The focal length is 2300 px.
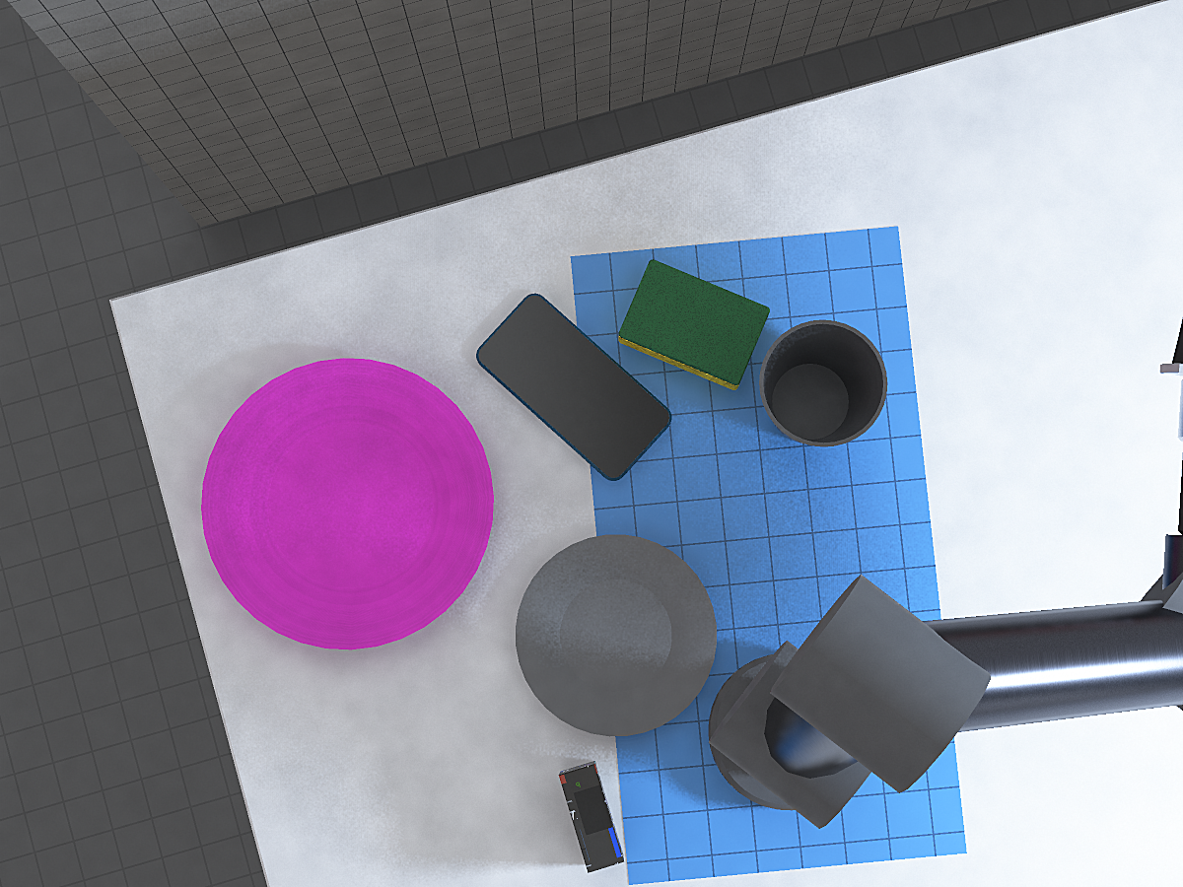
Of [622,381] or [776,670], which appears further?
[622,381]

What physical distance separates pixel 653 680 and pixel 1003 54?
547 millimetres

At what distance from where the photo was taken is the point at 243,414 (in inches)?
67.21

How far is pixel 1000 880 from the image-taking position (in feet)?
5.54

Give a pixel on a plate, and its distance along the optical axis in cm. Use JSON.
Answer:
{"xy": [347, 504], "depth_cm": 171.9}

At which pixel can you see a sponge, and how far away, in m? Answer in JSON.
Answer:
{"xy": [693, 324], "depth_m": 1.701}

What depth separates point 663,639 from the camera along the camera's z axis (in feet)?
5.60

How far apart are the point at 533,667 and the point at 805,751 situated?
317 mm

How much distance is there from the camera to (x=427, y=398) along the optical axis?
67.34 inches

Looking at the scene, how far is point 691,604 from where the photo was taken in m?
1.70

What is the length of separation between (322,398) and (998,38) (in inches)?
46.09

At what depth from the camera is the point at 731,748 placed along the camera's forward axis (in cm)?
152.5

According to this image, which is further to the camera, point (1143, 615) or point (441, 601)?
point (441, 601)

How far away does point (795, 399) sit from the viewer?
172.5 cm

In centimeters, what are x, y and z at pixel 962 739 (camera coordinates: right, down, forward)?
(27.5, 21.9, 170.1)

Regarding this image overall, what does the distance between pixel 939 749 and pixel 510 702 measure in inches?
19.42

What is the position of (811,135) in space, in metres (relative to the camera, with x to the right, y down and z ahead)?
(0.168, -0.235, 1.752)

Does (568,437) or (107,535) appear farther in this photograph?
(107,535)

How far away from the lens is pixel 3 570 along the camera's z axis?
2.53m
